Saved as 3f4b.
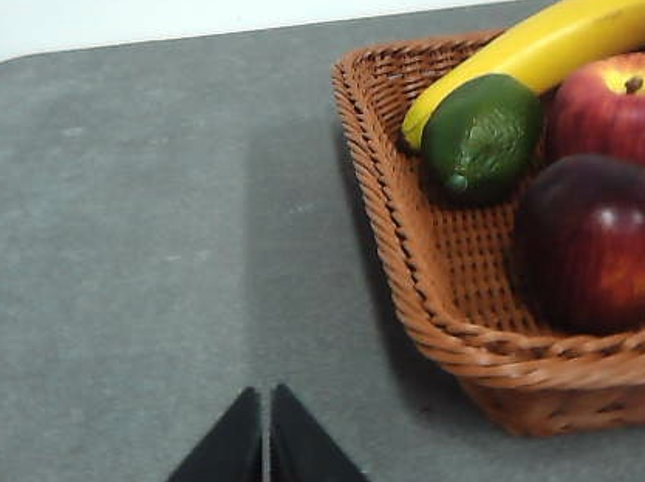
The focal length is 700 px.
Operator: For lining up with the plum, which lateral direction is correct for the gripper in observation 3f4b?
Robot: right
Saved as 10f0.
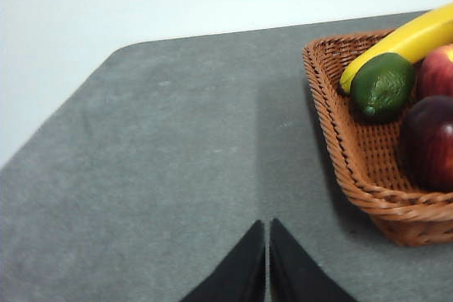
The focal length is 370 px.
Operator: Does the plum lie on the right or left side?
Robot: right
